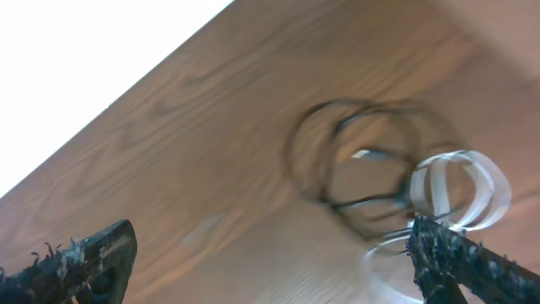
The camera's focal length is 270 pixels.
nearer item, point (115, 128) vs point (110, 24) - Point (110, 24)
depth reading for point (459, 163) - 36.3 centimeters
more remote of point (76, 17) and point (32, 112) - Point (32, 112)
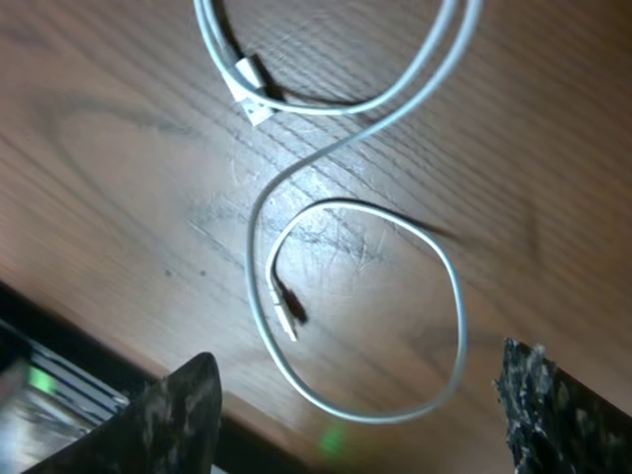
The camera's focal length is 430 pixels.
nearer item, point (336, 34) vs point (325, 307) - Point (336, 34)
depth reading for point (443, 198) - 18.1 centimeters
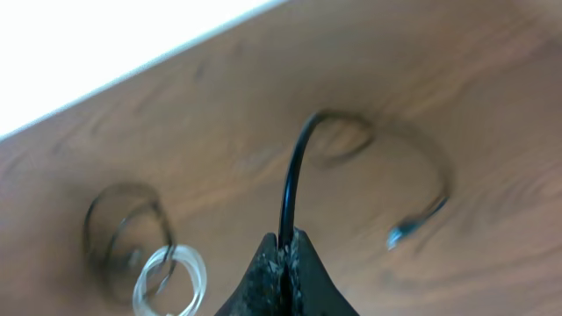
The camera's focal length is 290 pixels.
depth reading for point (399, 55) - 47.5 centimeters
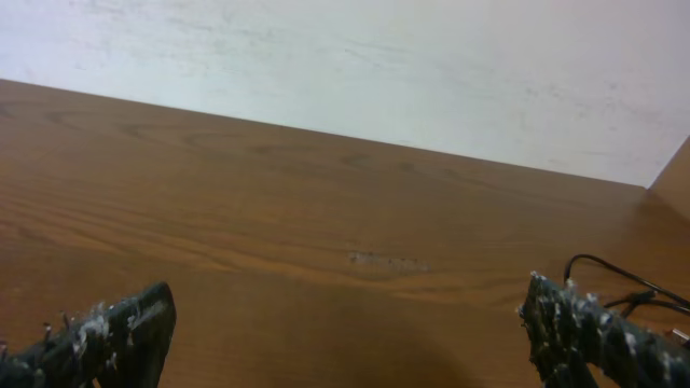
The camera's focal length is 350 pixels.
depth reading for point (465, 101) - 56.0 centimeters
